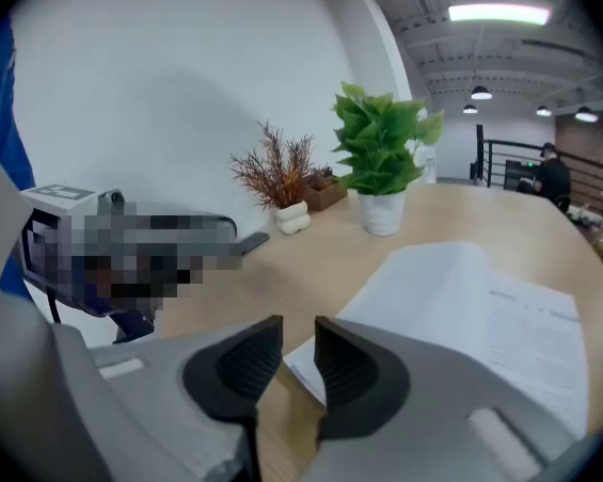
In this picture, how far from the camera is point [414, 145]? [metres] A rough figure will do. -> The depth is 1.09 metres.
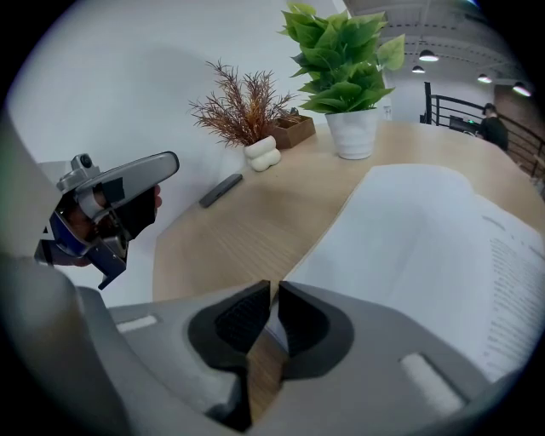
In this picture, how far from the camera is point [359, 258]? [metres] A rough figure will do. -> The depth is 0.11 metres.
